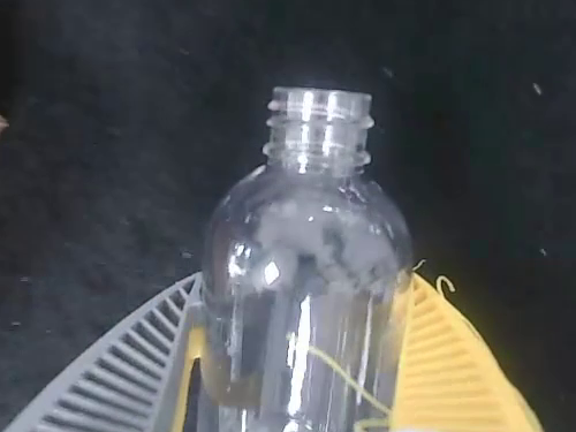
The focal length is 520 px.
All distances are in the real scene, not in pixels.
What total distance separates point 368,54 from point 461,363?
0.278ft

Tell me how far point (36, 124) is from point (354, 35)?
0.306 feet

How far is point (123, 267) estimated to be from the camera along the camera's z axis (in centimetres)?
15.8

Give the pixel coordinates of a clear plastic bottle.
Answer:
(303, 257)

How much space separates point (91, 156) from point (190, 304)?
0.06 meters

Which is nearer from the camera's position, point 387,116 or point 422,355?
point 422,355

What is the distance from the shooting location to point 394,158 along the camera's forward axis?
5.85 inches

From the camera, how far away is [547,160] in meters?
0.15

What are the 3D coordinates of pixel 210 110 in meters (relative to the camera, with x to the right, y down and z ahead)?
(-0.022, -0.030, 0.149)

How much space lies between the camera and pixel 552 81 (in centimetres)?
14.5

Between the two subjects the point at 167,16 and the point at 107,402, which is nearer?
the point at 107,402

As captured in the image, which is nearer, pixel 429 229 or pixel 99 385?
pixel 99 385

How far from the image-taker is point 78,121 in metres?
0.15

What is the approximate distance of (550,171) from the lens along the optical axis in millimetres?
149

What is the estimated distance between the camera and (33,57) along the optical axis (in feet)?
0.48

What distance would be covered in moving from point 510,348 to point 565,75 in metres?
0.08

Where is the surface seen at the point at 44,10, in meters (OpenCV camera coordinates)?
(-0.068, -0.057, 0.146)

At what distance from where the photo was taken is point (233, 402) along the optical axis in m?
0.11
